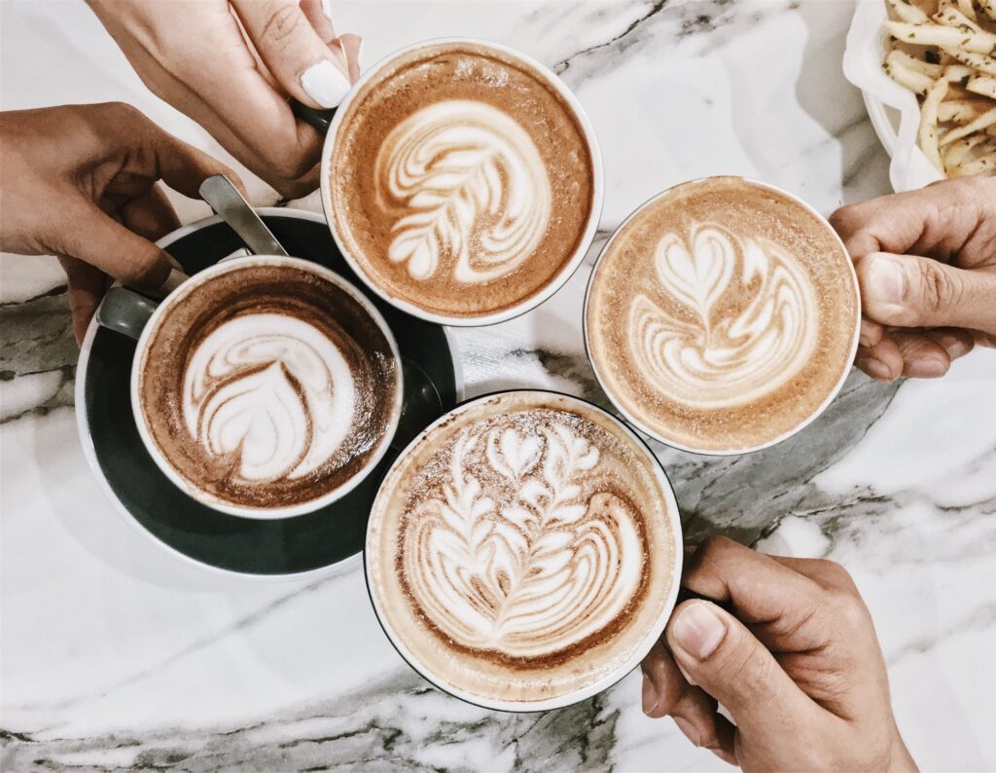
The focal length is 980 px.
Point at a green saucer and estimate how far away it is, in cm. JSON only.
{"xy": [191, 515], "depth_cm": 36.8}
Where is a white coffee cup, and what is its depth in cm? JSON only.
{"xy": [157, 315], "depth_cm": 32.4}
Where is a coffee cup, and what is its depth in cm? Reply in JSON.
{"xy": [525, 552], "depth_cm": 34.7}
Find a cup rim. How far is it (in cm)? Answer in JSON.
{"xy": [611, 676], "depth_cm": 33.9}
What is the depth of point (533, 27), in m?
0.409
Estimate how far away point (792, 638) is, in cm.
37.3
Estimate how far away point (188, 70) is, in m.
0.348
